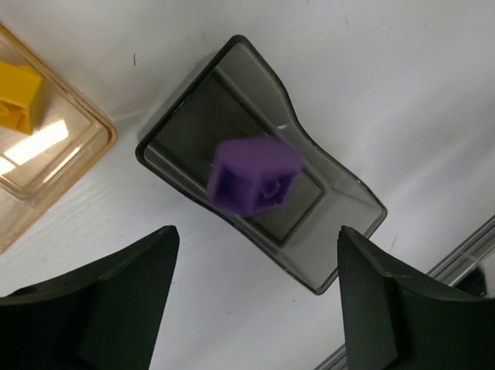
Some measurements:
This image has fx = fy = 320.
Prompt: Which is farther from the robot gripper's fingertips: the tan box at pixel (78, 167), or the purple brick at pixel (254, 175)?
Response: the tan box

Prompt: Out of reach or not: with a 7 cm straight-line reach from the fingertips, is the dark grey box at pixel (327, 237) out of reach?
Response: yes

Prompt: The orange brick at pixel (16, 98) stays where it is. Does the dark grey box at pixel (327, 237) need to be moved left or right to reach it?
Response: left

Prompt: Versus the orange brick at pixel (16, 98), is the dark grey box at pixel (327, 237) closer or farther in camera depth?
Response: farther

